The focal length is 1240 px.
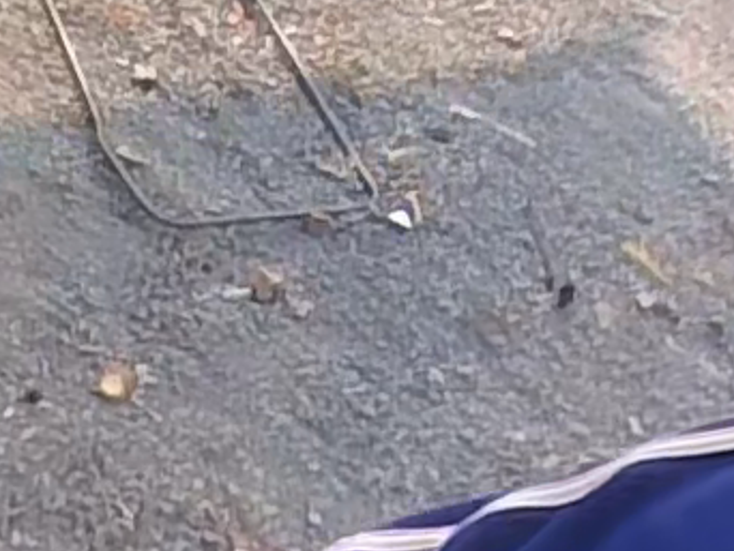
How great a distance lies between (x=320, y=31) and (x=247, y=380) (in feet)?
2.29

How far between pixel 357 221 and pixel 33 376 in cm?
41.7

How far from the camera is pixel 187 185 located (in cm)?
134.9

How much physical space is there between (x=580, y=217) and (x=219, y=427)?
560mm

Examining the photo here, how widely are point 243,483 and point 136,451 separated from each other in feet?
0.31

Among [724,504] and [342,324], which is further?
[342,324]

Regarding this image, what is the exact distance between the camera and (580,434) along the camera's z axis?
3.860ft

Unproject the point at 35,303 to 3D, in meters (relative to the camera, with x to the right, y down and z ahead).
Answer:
(-0.317, 0.027, 1.157)

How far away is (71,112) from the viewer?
1.41 meters

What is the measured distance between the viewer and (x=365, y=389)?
1.16m

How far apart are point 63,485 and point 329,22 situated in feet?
2.97

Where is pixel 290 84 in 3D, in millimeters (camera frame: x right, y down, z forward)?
(-96, -241, 1556)

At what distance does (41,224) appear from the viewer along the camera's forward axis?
1242mm

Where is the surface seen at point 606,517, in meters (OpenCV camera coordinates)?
(0.060, 0.062, 0.334)

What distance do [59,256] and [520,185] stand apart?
556 mm

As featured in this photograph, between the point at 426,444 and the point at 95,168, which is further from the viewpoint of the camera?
the point at 95,168

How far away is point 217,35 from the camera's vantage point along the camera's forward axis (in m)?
1.62

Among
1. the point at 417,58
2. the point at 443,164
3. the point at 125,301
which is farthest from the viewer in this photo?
the point at 417,58

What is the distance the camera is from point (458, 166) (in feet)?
4.85

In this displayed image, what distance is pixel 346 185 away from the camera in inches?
55.47

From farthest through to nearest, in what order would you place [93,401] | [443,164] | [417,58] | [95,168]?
1. [417,58]
2. [443,164]
3. [95,168]
4. [93,401]

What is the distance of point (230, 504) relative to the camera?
3.360 ft
